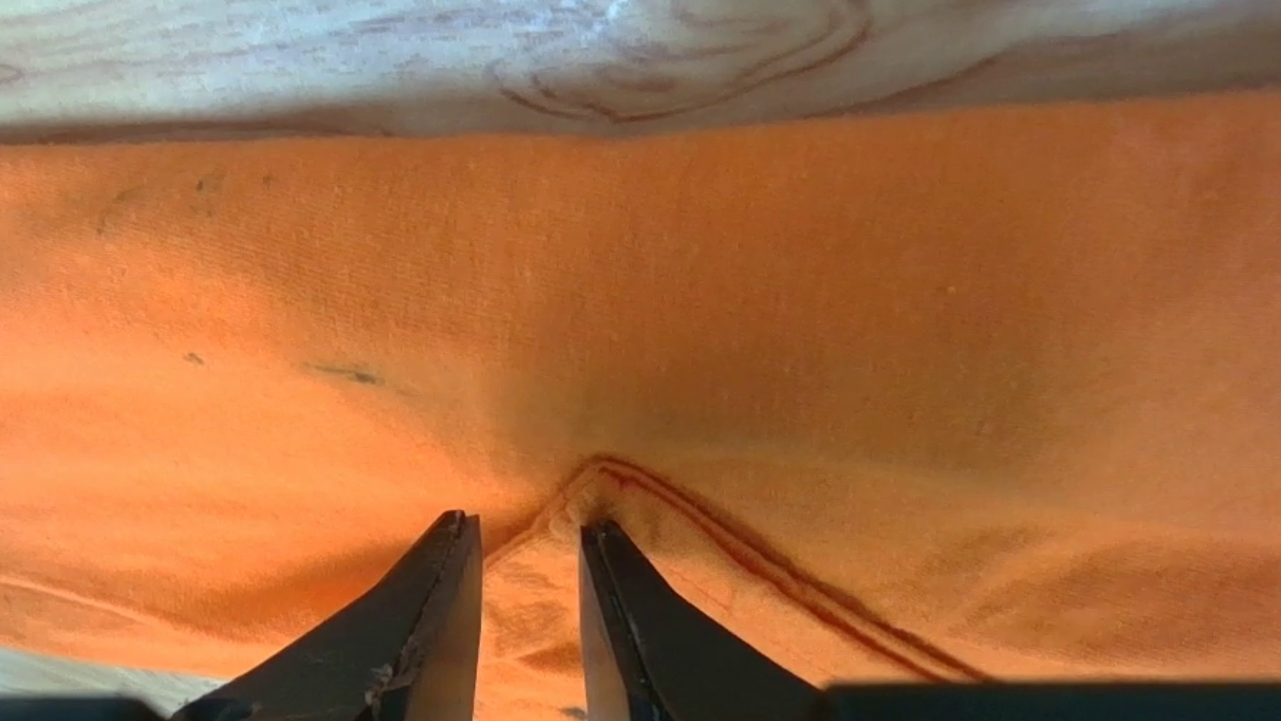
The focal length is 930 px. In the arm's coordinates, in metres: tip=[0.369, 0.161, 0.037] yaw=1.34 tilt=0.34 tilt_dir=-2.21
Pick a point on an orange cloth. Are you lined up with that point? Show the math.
Orange cloth: pixel (981, 374)
Where the gripper would land: (542, 484)
Offset right in the image ≈ 0.056 m
Offset up in the image ≈ 0.044 m
Image right, in the arm's axes = (cos(yaw), sin(yaw)) = (cos(1.34), sin(1.34)) = (0.229, 0.973)
Image up, in the arm's axes = (-sin(yaw), cos(yaw)) = (-0.973, 0.229)
Move = offset right · image right + offset up · image up = 0.056 · (0.229, 0.973) + 0.044 · (-0.973, 0.229) = (-0.030, 0.065) m
Target = tip + move = (0.369, 0.161) + (-0.030, 0.065) = (0.339, 0.226) m
Distance to move = √((-0.030)² + 0.065²) = 0.072 m
Lined up (within 0.02 m)? 0.072 ≥ 0.02, so no
